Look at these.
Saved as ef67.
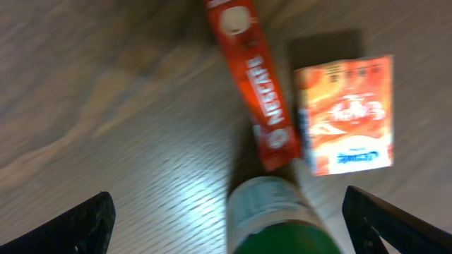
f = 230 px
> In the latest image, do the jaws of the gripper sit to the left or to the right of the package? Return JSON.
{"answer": "left"}
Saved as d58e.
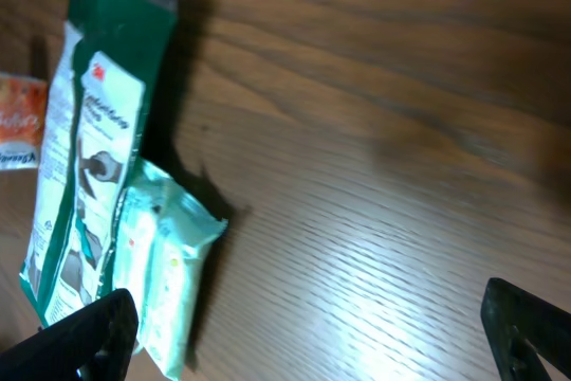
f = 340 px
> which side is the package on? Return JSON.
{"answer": "left"}
